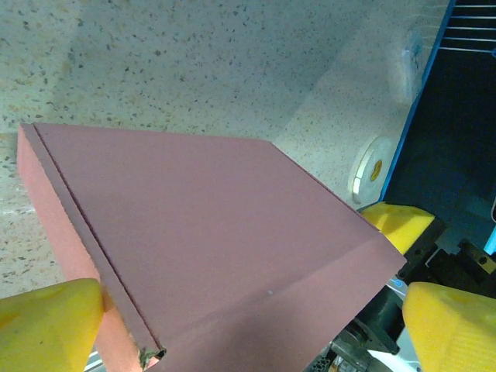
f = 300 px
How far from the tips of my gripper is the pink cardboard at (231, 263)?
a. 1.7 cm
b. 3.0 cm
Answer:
b
